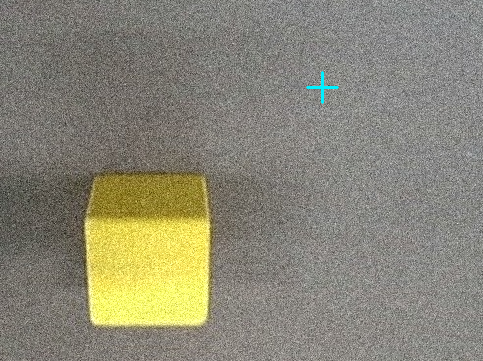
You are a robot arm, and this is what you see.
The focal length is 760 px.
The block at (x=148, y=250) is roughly 5 centimeters across.
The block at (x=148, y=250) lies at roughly 30 centimeters from the camera.
